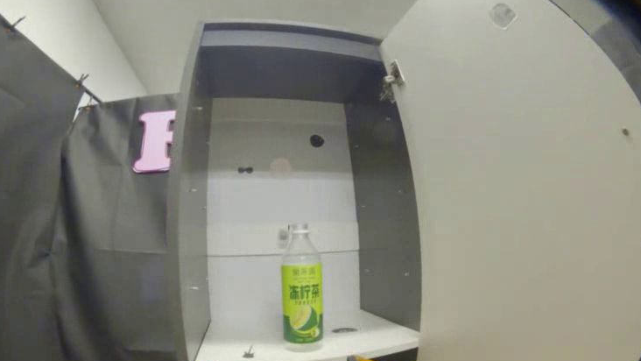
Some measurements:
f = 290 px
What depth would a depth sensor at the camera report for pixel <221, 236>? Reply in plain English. 23.1 inches.
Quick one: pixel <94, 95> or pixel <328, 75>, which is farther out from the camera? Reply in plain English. That would be pixel <94, 95>.
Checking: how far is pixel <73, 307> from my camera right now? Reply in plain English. The camera is 22.8 inches from pixel <73, 307>.
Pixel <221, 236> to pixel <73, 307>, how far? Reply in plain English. That's roughly 27.5 inches.
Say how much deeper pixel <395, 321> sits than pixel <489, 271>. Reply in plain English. Looks like 7.4 inches.
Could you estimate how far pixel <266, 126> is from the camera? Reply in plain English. Roughly 28.4 inches.
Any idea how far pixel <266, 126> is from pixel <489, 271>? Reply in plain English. I get 24.7 inches.
